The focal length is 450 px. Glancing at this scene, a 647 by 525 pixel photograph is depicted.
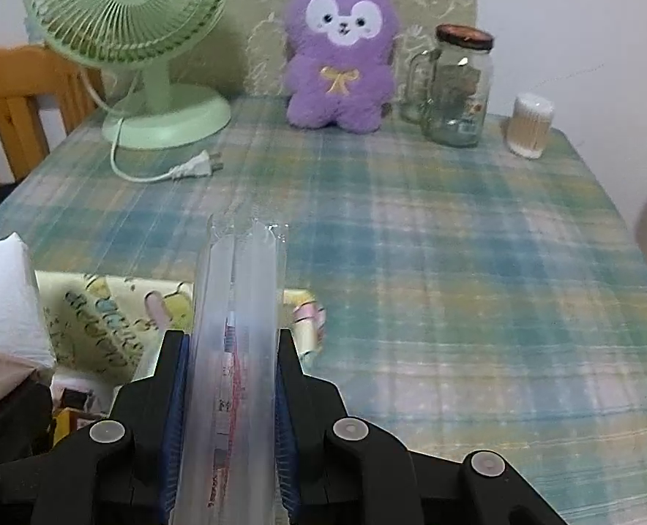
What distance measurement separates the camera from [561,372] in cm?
29.8

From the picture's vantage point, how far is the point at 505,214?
43.8cm

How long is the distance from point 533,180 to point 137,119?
19.37 inches

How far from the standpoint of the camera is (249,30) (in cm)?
55.9

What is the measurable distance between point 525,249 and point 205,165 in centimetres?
33.0

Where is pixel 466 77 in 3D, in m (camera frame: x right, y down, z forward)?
(0.177, -0.209, 0.480)

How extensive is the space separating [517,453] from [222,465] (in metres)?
0.234

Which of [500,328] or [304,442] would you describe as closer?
[304,442]

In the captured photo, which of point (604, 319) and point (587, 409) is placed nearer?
point (587, 409)

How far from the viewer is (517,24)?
20.94 inches

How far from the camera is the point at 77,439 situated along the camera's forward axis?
0.070 m

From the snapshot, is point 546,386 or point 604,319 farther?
point 604,319

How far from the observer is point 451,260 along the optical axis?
0.381 m

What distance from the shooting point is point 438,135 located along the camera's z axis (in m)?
0.533

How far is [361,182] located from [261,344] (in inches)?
14.79

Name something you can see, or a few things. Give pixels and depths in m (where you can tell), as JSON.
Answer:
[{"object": "purple plush toy", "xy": [338, 50], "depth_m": 0.485}, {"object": "glass jar", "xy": [455, 87]}, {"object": "small white container", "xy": [530, 123], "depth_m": 0.508}, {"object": "clear plastic sleeve pack", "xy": [236, 350]}, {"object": "plaid-covered table", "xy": [448, 277], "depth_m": 0.365}]

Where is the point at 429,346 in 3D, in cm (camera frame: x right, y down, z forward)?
(7.7, 5.9, 31.2)

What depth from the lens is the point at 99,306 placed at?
0.670 ft
